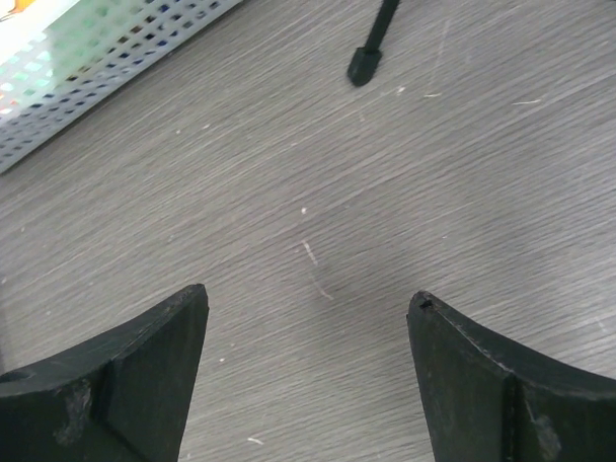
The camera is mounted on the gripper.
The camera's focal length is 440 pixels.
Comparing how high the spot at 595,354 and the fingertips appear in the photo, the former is lower.
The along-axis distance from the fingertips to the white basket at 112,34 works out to 16.7 centimetres.
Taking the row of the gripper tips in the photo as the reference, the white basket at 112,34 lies above it.
